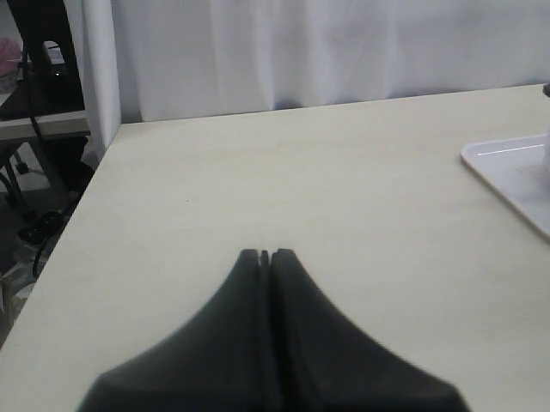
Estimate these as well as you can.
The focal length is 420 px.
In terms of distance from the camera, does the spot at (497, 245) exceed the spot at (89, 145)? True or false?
false
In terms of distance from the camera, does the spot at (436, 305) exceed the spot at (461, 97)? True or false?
false
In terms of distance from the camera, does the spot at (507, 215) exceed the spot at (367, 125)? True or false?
false
